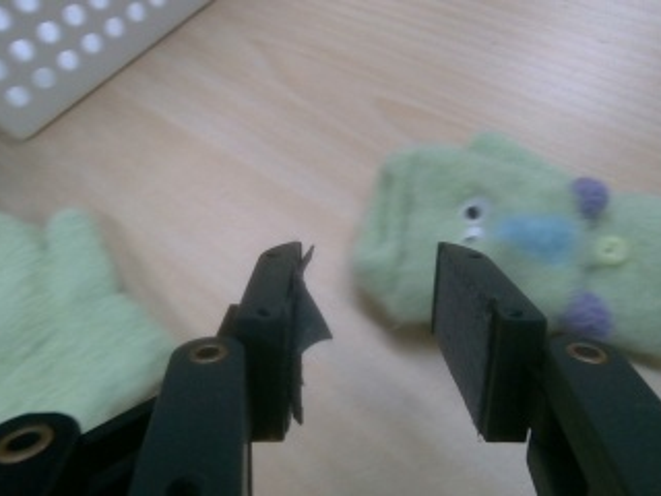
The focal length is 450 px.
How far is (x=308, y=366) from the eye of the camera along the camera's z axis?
15.7 cm

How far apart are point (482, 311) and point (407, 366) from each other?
8.1 cm

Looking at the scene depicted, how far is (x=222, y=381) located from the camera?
0.06 meters

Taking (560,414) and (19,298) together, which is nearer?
(560,414)

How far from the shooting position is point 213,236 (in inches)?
7.45

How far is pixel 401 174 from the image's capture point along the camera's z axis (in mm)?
169

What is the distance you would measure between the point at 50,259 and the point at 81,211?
0.085 ft

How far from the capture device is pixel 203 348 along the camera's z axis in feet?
0.23

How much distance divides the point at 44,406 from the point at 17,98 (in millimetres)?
149

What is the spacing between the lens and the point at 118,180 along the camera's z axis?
0.21m

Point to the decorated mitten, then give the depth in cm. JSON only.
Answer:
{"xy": [554, 257], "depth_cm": 14.9}

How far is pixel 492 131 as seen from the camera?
20.3 centimetres

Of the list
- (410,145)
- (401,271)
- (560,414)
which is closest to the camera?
(560,414)

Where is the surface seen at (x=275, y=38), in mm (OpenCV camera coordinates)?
(-31, -118, 251)

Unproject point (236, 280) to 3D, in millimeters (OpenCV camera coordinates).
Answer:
(-37, 13, 177)

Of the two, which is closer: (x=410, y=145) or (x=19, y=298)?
(x=19, y=298)

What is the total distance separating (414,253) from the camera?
154 millimetres

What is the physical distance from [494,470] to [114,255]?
0.539 ft
